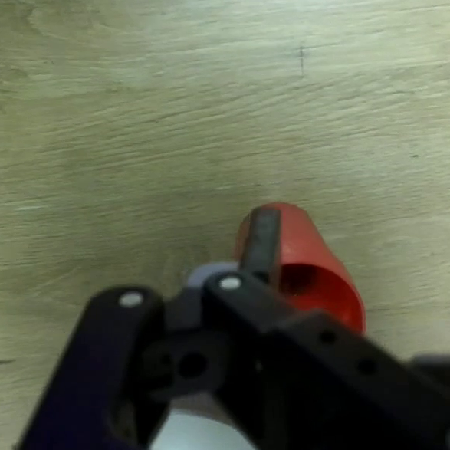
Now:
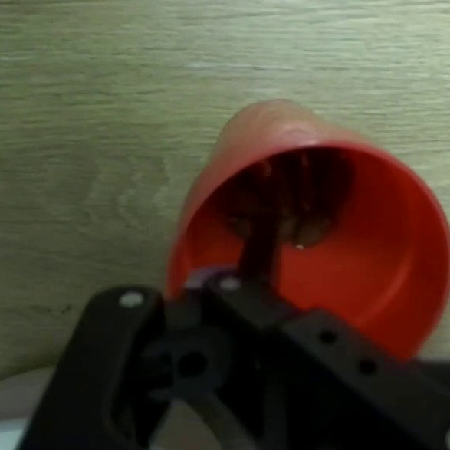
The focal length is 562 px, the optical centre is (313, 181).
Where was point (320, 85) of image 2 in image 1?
[299, 190]
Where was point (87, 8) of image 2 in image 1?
[152, 164]
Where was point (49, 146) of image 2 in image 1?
[136, 246]
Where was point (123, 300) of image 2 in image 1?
on the gripper
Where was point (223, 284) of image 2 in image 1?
on the gripper
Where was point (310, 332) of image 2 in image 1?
on the gripper
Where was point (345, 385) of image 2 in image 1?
on the gripper
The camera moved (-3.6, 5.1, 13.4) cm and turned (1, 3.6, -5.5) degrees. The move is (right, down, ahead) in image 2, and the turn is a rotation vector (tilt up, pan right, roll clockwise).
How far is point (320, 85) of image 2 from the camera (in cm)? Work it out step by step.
Same point in image 1: (299, 190)
Lens distortion: small
With the camera's turn undone = (299, 190) rotated by (-1, -3.6, 5.5) degrees = (262, 197)
Disparity in y = 197 − 85 = 112 px
Pixels from centre = 197 − 181 = 16 px
Depth = (focal length × move down − pixels from centre × move ahead) / disparity = (562 × 5.1 − 16 × 13.4) / 112 = (2866.2 − 214.4) / 112 = 2651.8 / 112 = 23.7 cm
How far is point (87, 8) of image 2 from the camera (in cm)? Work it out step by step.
Same point in image 1: (152, 164)
Lens distortion: small
With the camera's turn undone = (152, 164) rotated by (-1, -3.6, 5.5) degrees = (115, 156)
Disparity in y = 156 − 8 = 148 px
Pixels from centre = 156 − 181 = -25 px
Depth = (focal length × move down − pixels from centre × move ahead) / disparity = (562 × 5.1 − (-25) × 13.4) / 148 = (2866.2 − (-335)) / 148 = 3201.2 / 148 = 21.6 cm
